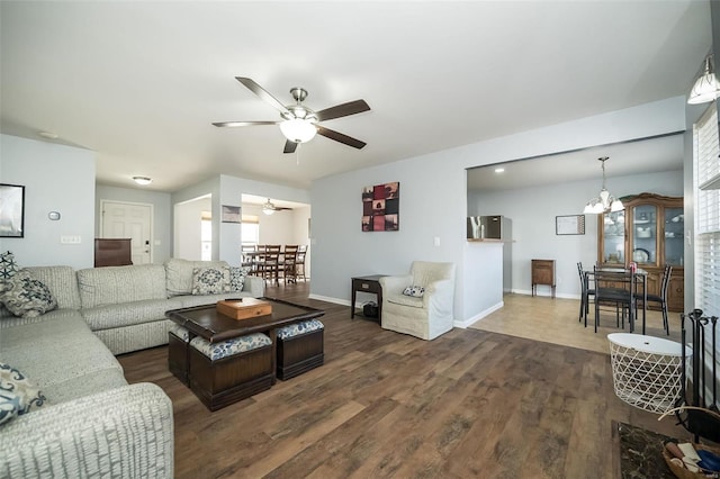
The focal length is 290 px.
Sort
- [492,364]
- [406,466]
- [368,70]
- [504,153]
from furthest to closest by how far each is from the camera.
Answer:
[504,153] → [492,364] → [368,70] → [406,466]

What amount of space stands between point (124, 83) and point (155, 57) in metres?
0.59

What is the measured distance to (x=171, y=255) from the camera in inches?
307

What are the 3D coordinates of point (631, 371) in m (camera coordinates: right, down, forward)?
(2.26, 1.10, 2.43)

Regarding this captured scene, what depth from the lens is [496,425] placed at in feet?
5.87

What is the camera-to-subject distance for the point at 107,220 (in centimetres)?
675

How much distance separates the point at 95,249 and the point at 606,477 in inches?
244

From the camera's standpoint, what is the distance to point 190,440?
1.63m

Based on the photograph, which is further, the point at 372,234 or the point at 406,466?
the point at 372,234

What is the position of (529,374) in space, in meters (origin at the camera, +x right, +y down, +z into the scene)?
(1.43, 1.14, 2.46)

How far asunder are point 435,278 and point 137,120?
388 centimetres

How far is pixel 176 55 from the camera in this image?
2010mm

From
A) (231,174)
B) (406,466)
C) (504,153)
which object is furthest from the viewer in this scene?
(231,174)

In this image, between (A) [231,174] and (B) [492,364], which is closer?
(B) [492,364]

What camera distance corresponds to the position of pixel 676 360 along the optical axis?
2.00 m

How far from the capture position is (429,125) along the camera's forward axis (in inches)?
125

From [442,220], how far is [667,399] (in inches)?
104

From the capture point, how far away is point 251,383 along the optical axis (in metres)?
2.12

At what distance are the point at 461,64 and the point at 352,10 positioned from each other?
904mm

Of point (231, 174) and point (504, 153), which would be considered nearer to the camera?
point (504, 153)

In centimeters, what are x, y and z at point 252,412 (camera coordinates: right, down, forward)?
(-70, 113, 192)

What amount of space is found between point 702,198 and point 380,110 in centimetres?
266

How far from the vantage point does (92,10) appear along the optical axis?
64.5 inches
